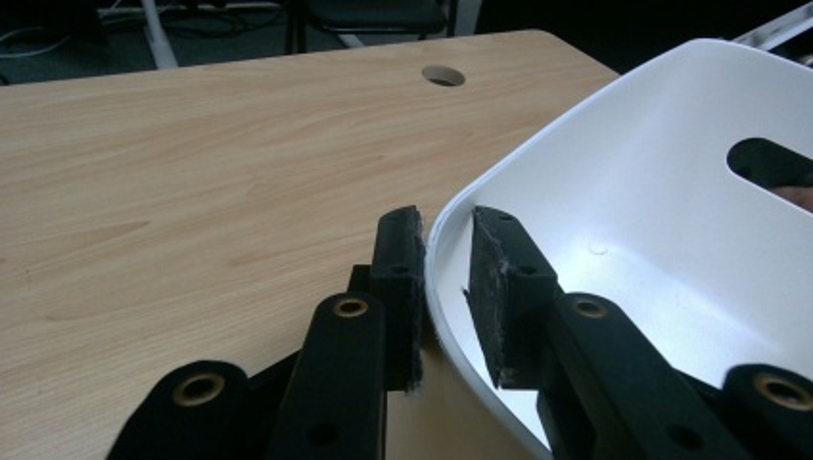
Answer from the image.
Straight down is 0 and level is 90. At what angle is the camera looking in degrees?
roughly 44°
